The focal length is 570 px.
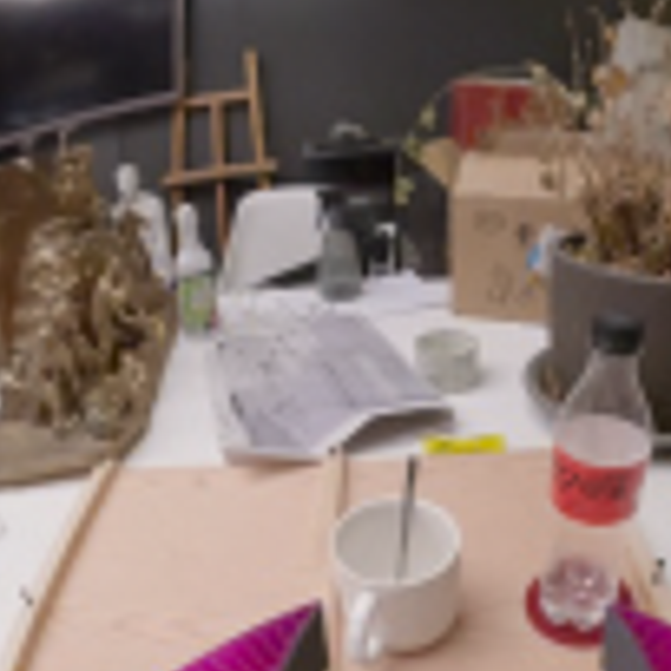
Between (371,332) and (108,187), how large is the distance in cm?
214.4

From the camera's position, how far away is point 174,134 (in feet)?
7.99

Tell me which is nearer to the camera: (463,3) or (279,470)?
(279,470)

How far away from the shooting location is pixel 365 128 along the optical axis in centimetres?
246.0

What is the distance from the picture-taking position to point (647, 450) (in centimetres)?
29.4

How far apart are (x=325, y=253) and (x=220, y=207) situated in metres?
1.65

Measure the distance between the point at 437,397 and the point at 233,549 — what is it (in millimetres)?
305

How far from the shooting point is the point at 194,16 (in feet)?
7.39

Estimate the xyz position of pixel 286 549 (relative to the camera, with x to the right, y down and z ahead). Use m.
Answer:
(-0.051, 0.189, 0.495)

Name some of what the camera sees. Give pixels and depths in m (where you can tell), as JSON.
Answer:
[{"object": "bottle", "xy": [601, 463], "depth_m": 0.298}, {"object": "white cup", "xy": [404, 569]}]

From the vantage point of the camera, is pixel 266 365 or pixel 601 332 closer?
pixel 601 332

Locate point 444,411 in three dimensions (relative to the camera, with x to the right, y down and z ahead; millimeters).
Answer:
(129, 90, 679)

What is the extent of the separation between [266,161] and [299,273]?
80.2 cm

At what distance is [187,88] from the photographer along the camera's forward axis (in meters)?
2.38

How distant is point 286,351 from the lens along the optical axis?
0.86 metres

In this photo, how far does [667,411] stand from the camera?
1.828 feet

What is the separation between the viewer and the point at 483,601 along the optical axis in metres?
0.41

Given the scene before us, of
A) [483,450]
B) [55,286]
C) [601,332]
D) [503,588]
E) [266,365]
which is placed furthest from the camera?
[266,365]
